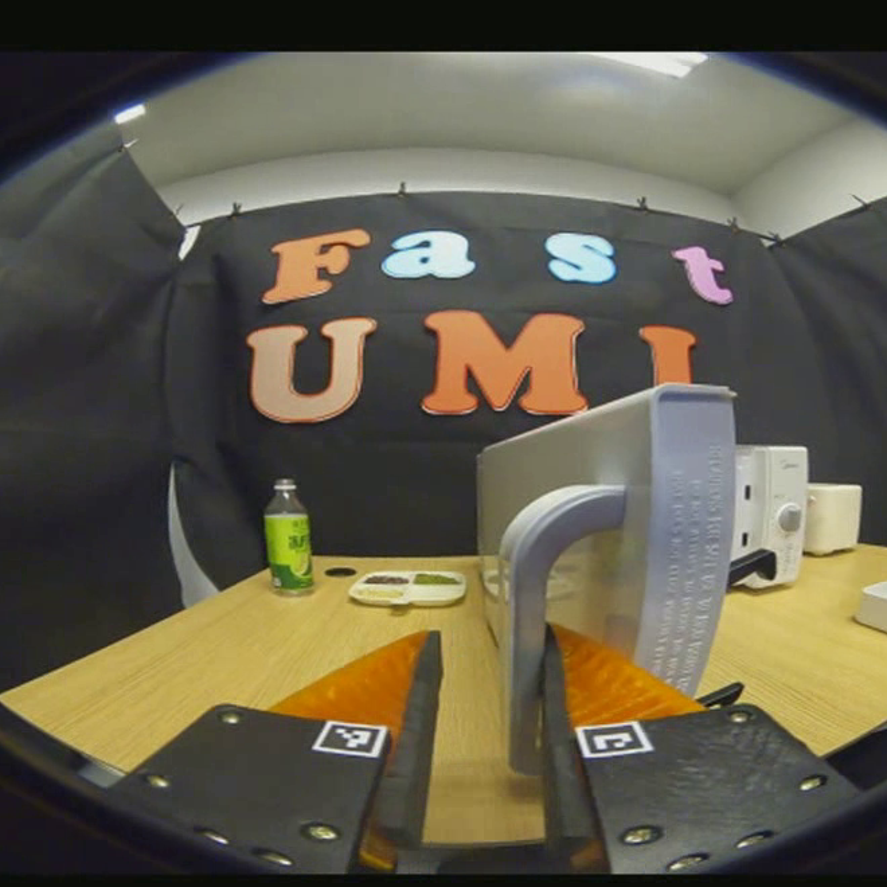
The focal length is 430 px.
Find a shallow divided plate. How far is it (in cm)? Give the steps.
Pixel: (407, 589)
Edge pixels: (350, 588), (467, 588)
Apparent size = 467 - 350 = 117 px
Real size ~ 17.3 cm
Depth = focal length * real size / apparent size = 430 * 17.3 / 117 = 63.6 cm
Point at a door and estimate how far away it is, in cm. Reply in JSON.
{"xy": [628, 516], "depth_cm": 12.6}
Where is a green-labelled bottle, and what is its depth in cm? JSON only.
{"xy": [288, 536], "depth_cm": 55.0}
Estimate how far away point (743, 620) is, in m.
0.40
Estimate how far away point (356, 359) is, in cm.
92.4
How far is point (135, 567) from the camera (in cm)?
73.5
